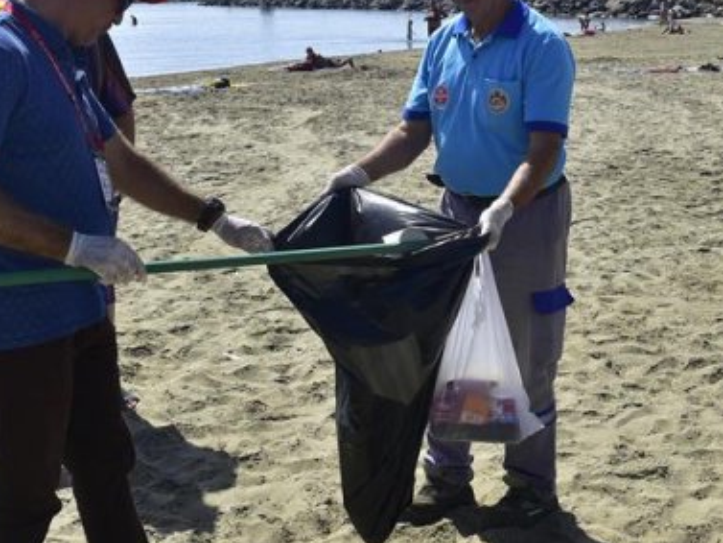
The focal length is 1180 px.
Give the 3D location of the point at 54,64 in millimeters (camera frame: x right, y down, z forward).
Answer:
(-684, -463, 2647)

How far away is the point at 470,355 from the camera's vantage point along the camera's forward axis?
3370 mm

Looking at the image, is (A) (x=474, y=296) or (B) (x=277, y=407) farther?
(B) (x=277, y=407)

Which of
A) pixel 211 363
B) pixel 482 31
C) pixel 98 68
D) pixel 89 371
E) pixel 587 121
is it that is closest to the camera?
pixel 89 371

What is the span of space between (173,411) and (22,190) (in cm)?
226

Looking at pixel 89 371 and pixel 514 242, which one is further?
pixel 514 242

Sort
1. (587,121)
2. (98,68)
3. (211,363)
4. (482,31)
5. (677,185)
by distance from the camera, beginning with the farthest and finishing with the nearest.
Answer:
(587,121)
(677,185)
(211,363)
(98,68)
(482,31)

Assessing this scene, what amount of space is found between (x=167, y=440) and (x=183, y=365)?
86 cm

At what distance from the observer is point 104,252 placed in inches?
103

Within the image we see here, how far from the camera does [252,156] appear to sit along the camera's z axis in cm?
1178

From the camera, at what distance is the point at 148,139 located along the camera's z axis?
534 inches

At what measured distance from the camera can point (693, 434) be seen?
4.30m

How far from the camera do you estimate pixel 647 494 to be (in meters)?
3.87

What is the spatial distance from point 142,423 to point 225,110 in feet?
39.1

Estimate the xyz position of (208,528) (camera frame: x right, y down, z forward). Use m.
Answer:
(-0.48, 0.81, 3.83)

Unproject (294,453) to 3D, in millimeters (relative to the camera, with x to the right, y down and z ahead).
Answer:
(-241, 658, 4376)

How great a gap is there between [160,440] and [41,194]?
2.03 m

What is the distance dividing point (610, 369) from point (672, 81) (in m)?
14.6

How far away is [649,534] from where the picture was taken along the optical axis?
3606 mm

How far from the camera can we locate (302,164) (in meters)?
11.2

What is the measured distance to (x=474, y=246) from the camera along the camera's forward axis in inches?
123

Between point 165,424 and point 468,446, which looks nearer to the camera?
point 468,446

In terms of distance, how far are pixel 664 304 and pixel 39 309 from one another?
3.99 metres
